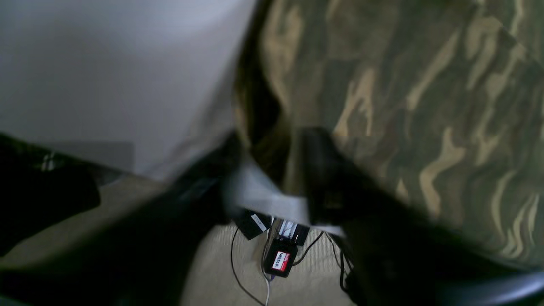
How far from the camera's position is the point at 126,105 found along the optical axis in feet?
0.397

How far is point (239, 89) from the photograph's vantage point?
12.2cm

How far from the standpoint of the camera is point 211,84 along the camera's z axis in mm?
124

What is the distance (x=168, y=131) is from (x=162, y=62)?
3.6cm

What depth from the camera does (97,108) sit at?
0.392ft

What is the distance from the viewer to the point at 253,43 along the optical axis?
121 millimetres

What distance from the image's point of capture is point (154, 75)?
12.1 cm

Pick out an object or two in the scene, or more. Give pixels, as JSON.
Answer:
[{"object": "red label", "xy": [280, 261]}]

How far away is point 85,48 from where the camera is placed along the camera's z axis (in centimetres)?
11.5

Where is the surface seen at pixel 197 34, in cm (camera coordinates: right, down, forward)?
(-4.1, -6.3, 12.0)

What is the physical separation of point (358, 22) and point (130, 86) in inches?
5.12

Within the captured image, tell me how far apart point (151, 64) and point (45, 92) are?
0.179 ft

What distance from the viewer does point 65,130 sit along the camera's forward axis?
118 millimetres

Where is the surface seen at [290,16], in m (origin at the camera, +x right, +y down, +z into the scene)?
(0.007, -0.074, 0.123)
